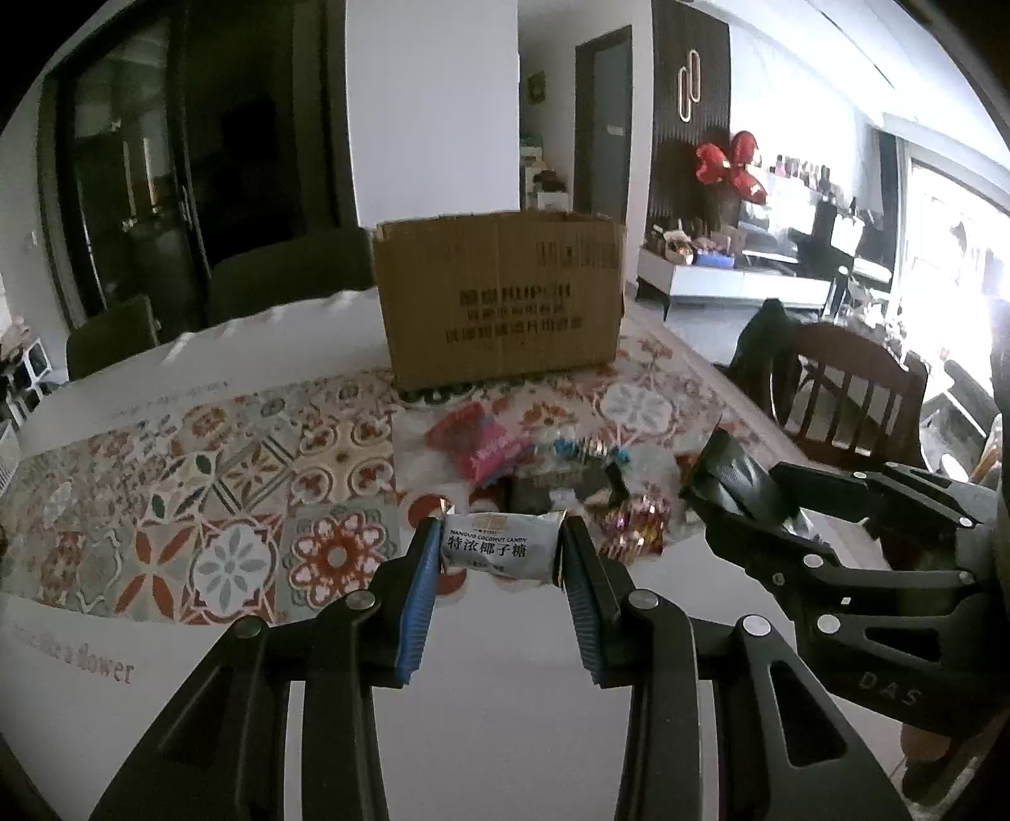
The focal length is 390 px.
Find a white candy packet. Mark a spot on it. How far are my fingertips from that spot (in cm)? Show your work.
Where the fingertips would meet: at (499, 530), depth ~ 13.1 cm
White candy packet: at (513, 545), depth ~ 11.5 cm
Ahead = object depth - fingertip depth = 11.5 - 13.1 = -1.6 cm
Right of the fingertips ~ 0.4 cm
Down from the fingertips ~ 0.1 cm
Total distance = sqrt(ahead**2 + right**2 + down**2) = sqrt((-1.6)**2 + 0.4**2 + 0.1**2) = 1.7 cm
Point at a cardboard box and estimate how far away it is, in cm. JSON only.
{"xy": [489, 295], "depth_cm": 32.3}
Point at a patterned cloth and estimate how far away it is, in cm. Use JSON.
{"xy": [268, 503], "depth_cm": 26.9}
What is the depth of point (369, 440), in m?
0.326
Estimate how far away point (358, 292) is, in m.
0.623
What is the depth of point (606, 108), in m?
2.213
